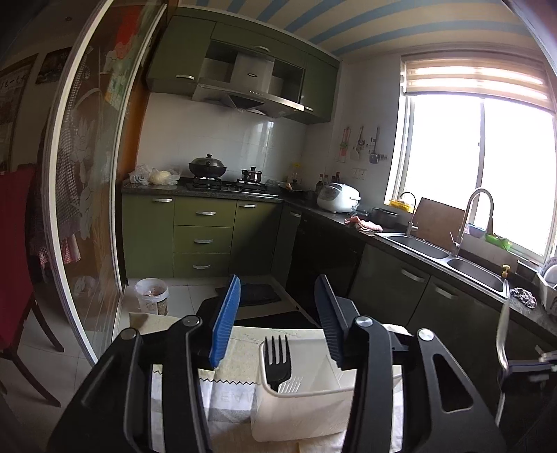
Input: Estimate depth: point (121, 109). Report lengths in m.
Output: That's 0.863 m.
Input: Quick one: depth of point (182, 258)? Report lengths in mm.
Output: The camera is 1544 mm from point (182, 258).
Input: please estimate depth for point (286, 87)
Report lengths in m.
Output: Its depth is about 1.887 m.
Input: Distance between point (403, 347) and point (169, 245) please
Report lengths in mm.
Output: My estimate is 1642 mm.
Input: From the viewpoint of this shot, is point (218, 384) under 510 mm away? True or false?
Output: true
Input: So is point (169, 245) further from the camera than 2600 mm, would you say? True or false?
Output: false
